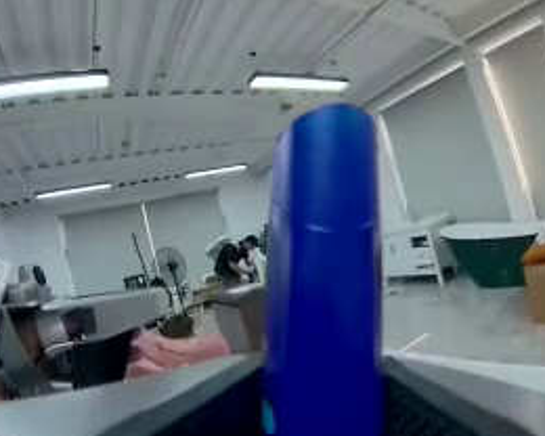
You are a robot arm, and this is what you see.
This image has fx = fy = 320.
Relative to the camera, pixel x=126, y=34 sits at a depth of 88 inches.
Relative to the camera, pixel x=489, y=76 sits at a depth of 115 inches.
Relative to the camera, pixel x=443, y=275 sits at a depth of 143 inches.
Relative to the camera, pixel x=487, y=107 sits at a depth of 117 inches.
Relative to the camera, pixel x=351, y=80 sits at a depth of 158 inches.
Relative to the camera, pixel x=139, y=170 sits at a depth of 194 inches.
